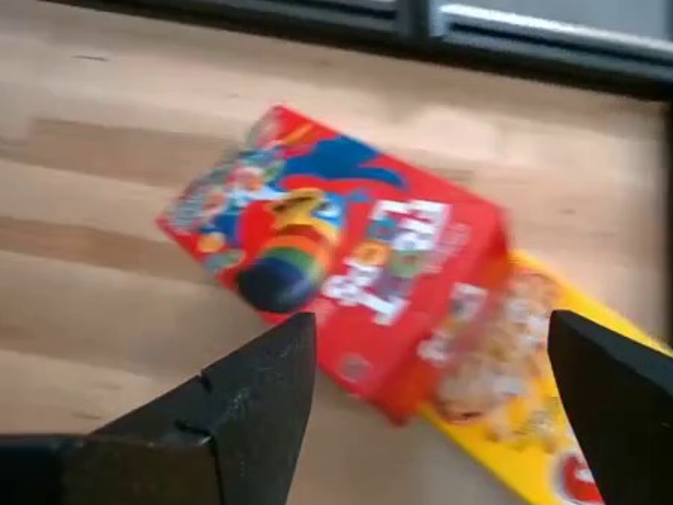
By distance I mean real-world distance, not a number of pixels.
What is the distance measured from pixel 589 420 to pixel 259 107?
225 mm

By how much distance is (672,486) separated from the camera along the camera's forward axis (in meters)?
0.062

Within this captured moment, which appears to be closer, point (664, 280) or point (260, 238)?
point (260, 238)

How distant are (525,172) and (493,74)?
61 mm

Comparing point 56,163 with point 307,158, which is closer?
point 307,158

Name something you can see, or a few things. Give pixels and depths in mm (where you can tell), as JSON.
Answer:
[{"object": "red cereal box", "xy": [338, 283], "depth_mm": 161}, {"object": "yellow box", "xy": [534, 412]}]

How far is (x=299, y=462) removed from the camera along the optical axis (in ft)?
0.682

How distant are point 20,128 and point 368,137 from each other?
177 mm

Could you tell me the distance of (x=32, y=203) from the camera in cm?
25.2

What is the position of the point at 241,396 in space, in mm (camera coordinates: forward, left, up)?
(69, 13, -20)

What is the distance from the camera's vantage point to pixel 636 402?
0.070 m

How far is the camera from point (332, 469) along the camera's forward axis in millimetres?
206

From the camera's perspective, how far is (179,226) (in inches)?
7.55

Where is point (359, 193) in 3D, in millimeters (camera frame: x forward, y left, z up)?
(174, -9, 21)

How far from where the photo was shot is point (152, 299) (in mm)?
233

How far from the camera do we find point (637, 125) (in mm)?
250

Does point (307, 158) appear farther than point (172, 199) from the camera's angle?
No

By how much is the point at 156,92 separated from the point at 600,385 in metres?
0.258
